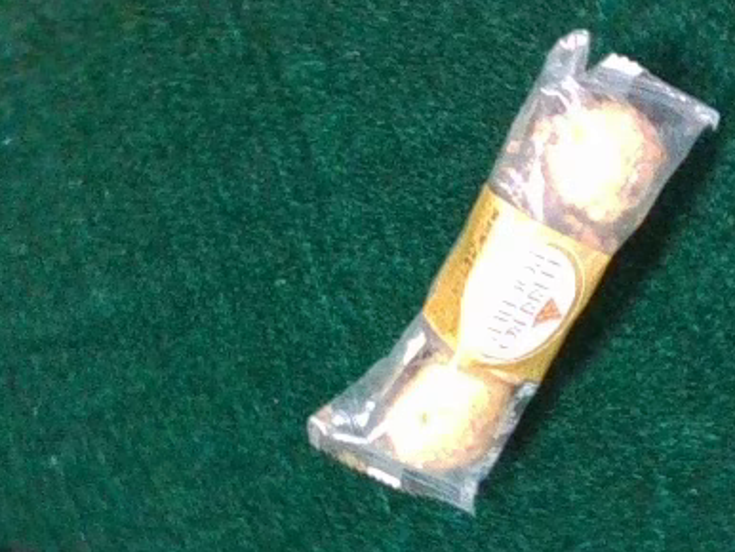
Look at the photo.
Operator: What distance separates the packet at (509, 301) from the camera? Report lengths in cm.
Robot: 29.4
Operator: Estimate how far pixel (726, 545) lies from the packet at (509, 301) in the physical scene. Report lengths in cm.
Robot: 10.2
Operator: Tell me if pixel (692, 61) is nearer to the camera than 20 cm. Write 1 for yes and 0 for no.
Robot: 0
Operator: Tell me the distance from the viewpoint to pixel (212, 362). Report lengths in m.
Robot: 0.360
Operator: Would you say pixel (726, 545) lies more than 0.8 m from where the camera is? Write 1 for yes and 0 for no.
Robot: 0
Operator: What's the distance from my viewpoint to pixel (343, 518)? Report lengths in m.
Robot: 0.354
